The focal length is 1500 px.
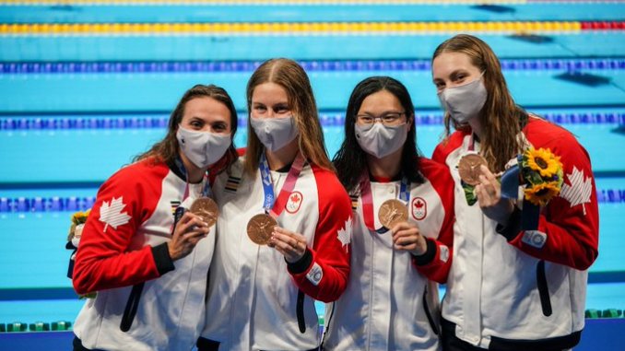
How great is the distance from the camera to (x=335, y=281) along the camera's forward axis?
4.73m

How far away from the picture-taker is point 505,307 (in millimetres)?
4848

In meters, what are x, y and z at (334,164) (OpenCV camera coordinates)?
(0.08, -0.04, 5.32)

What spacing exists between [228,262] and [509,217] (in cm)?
96

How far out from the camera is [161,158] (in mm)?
4934

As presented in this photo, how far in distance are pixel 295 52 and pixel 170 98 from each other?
6.34ft

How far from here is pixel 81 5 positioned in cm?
1677

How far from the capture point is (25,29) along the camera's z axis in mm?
15664

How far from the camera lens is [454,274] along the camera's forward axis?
16.5ft

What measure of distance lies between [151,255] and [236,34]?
11.7m

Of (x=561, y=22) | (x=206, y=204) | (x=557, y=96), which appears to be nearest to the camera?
(x=206, y=204)

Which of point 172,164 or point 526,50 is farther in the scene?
point 526,50

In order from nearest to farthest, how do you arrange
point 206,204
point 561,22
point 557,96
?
point 206,204 → point 557,96 → point 561,22

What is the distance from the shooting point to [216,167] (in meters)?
5.23

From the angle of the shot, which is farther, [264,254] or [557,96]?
[557,96]

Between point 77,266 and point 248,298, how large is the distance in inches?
24.0

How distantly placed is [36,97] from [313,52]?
10.4 feet

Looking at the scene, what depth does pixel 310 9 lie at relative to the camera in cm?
1717

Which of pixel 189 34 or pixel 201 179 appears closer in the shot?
pixel 201 179

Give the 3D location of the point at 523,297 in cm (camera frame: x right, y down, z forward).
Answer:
(68, 39, 484)

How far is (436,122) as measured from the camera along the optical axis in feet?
44.2

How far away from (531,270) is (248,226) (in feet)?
3.03

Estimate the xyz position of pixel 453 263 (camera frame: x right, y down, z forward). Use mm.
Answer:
(472, 294, 5047)
